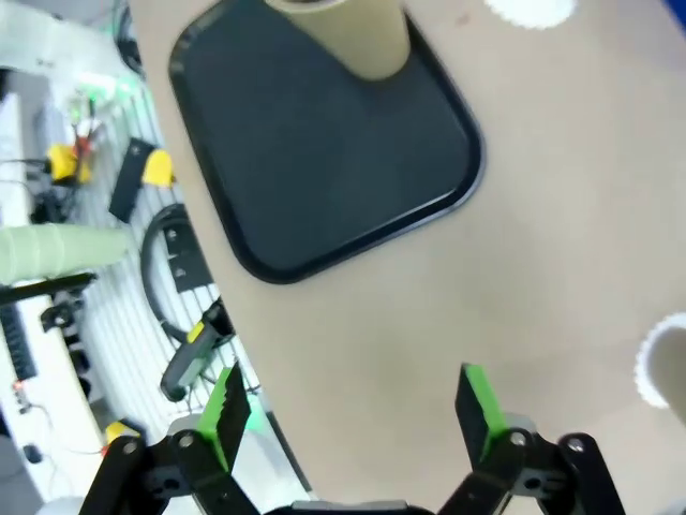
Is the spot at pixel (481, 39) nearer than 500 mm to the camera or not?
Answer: yes
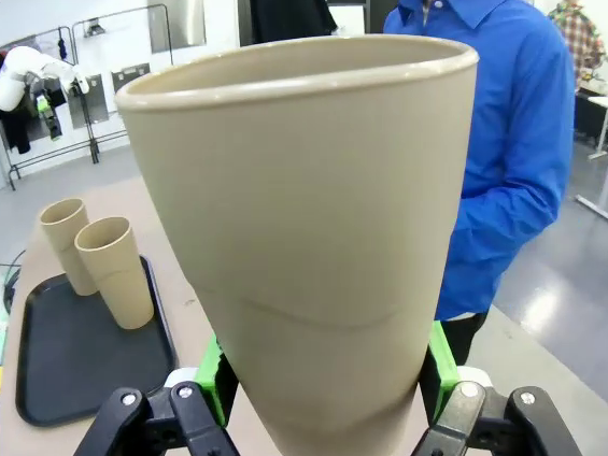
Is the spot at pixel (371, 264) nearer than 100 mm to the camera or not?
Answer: yes
